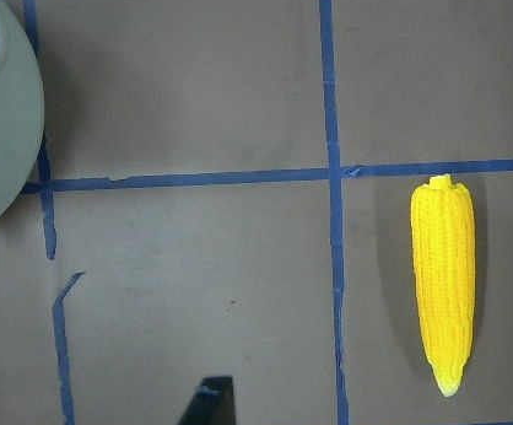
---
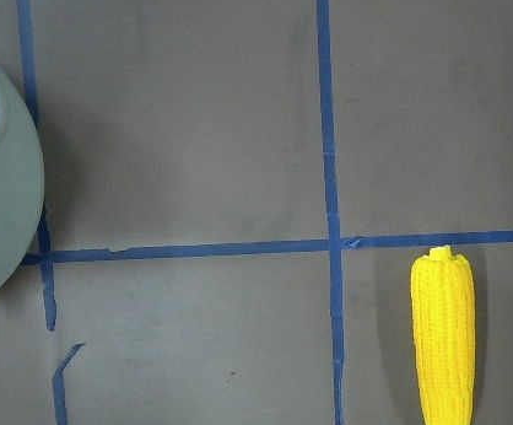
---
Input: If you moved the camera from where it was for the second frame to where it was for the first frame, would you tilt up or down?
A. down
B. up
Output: A. down
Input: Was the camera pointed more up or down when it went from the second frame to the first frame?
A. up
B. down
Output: B. down
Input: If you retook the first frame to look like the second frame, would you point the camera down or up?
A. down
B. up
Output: B. up
